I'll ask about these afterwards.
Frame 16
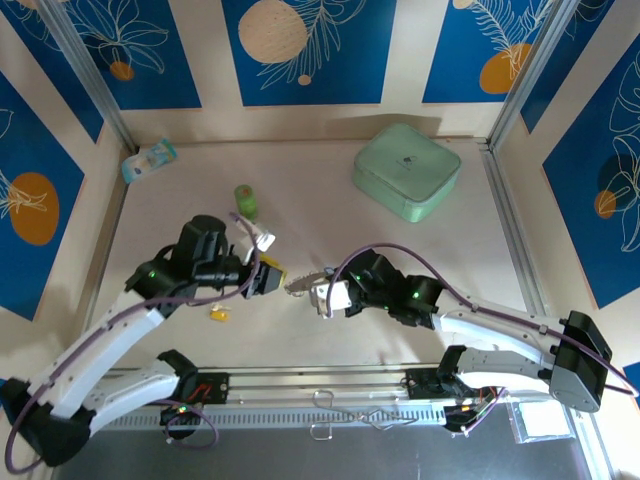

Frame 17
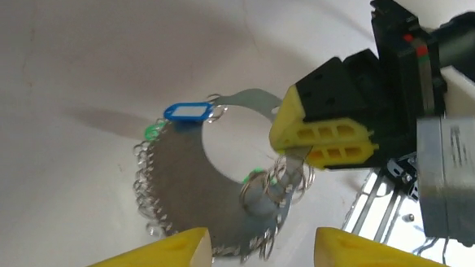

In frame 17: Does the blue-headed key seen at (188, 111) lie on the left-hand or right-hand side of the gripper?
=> left
